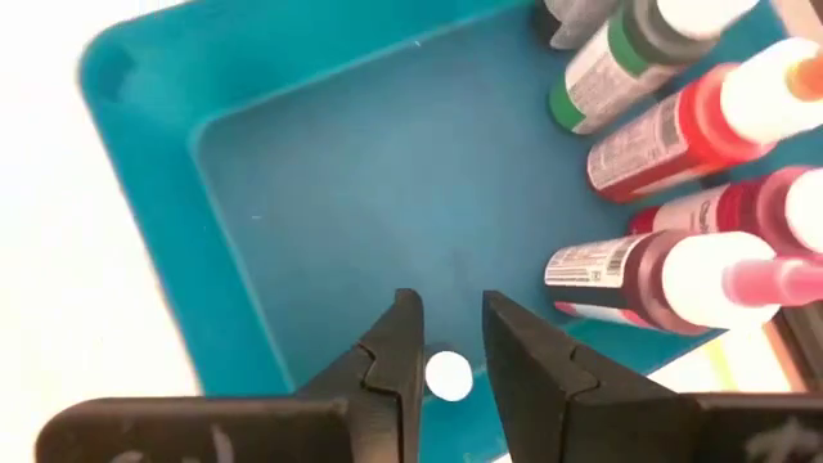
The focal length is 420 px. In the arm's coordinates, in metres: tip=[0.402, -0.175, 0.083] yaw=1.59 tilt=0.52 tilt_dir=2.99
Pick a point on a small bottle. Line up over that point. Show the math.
Small bottle: pixel (715, 126)
Where the gripper would land: (416, 303)
Error right in the image ≈ 0.096 m
Error up in the image ≈ 0.061 m
Image right, in the arm's axes = (cos(yaw), sin(yaw)) = (cos(1.59), sin(1.59)) = (-0.019, 1.000)
Image up, in the arm's axes = (-sin(yaw), cos(yaw)) = (-1.000, -0.019)
Move = error right × image right + error up × image up = 0.096 × (-0.019, 1.000) + 0.061 × (-1.000, -0.019) = (-0.063, 0.095) m
Goal = tip + move = (0.402, -0.175) + (-0.063, 0.095) = (0.339, -0.080) m
Distance to move = √((-0.063)² + 0.095²) = 0.114 m
Lined up to begin with (within 0.02 m)? 0.114 ≥ 0.02, so no
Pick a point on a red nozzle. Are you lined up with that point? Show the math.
Red nozzle: pixel (781, 282)
Where the gripper would land: (416, 303)
Error right in the image ≈ 0.082 m
Error up in the image ≈ 0.006 m
Image right, in the arm's axes = (cos(yaw), sin(yaw)) = (cos(1.59), sin(1.59)) = (-0.019, 1.000)
Image up, in the arm's axes = (-sin(yaw), cos(yaw)) = (-1.000, -0.019)
Move = error right × image right + error up × image up = 0.082 × (-0.019, 1.000) + 0.006 × (-1.000, -0.019) = (-0.008, 0.082) m
Goal = tip + move = (0.402, -0.175) + (-0.008, 0.082) = (0.394, -0.093) m
Distance to move = √((-0.008)² + 0.082²) = 0.082 m
Lined up (within 0.02 m)? 0.082 ≥ 0.02, so no
